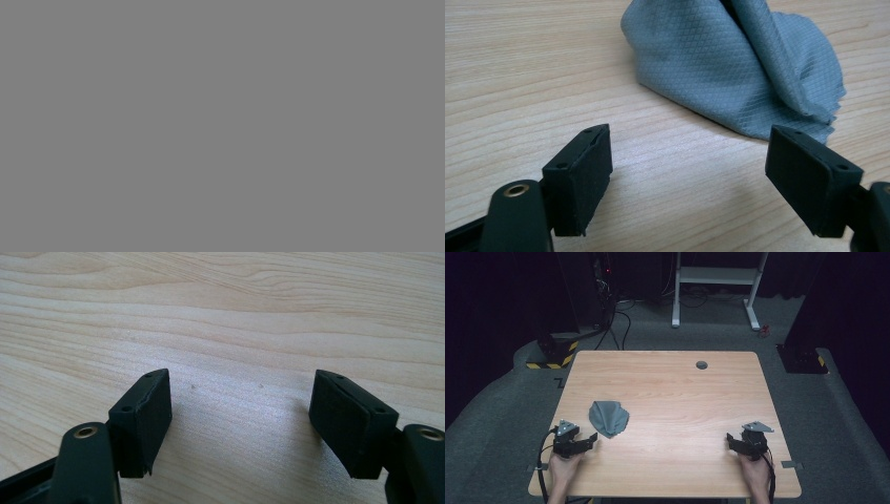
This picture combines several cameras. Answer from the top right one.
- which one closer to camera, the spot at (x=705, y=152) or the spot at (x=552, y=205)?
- The spot at (x=552, y=205).
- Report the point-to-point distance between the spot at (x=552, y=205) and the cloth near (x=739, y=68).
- 4.1 inches.
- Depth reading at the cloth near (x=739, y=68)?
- 4.7 inches.
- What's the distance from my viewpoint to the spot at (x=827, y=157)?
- 2.7 inches.
